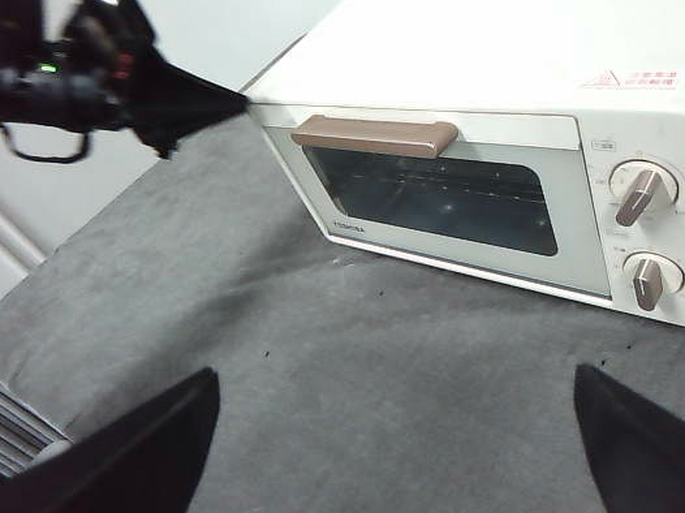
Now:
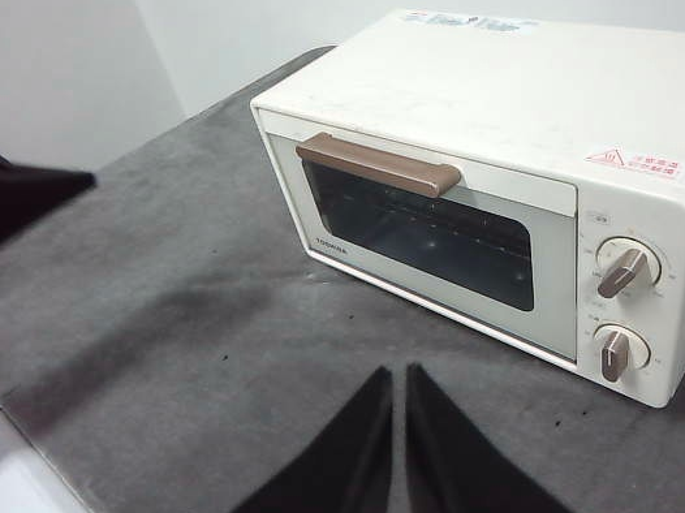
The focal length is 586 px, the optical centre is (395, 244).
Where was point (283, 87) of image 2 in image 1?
[269, 78]
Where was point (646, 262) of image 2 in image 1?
[661, 181]
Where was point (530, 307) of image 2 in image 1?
[554, 251]
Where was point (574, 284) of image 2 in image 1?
[594, 219]
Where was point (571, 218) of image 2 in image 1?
[576, 151]
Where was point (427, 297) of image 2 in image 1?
[452, 260]
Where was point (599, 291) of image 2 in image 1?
[618, 220]
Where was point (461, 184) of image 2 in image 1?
[460, 138]
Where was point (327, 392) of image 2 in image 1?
[370, 370]
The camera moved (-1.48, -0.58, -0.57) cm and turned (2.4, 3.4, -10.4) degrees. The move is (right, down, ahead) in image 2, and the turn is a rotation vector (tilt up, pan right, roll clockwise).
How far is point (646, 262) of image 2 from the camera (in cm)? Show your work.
In image 1: (661, 181)
Lens distortion: small
With the camera's turn undone = (661, 181) rotated by (-2.4, -3.4, 10.4) degrees = (624, 251)
Disparity in x = 624 - 646 = -22 px
Pixels from centre = 624 - 395 = 229 px
Depth = (focal length * move right - pixels from centre * move ahead) / disparity = (586 * (-1.48) - 229 * (-0.57)) / (-22) = (-867.28 - (-130.53)) / (-22) = -736.75 / (-22) = 33.5 cm
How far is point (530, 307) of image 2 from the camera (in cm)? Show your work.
In image 1: (554, 251)
Lens distortion: small
With the camera's turn undone = (554, 251) rotated by (-2.4, -3.4, 10.4) degrees = (512, 300)
Disparity in x = 512 - 530 = -18 px
Pixels from centre = 512 - 395 = 117 px
Depth = (focal length * move right - pixels from centre * move ahead) / disparity = (586 * (-1.48) - 117 * (-0.57)) / (-18) = (-867.28 - (-66.69)) / (-18) = -800.59 / (-18) = 44.5 cm
